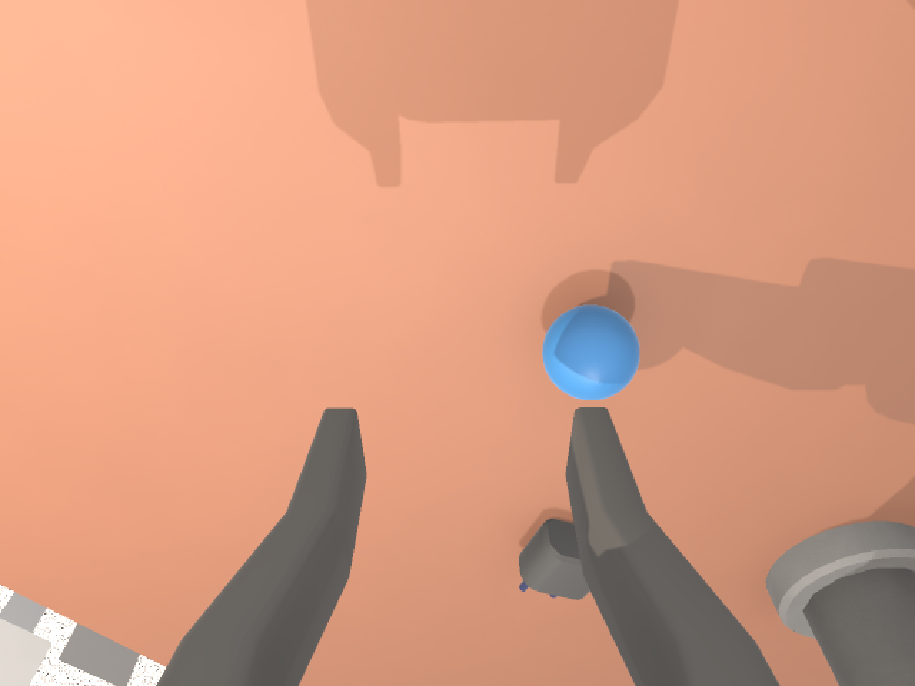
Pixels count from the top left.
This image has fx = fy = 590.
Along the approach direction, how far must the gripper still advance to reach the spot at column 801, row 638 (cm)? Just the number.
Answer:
9.9
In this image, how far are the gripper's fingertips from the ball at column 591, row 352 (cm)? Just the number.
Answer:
8.3
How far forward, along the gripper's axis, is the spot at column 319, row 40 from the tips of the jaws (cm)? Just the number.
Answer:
9.8
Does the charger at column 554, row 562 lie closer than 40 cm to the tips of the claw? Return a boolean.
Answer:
true
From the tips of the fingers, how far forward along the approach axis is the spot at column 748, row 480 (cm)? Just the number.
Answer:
10.0
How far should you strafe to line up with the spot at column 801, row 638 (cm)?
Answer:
right 22.4
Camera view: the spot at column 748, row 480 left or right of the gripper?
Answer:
right
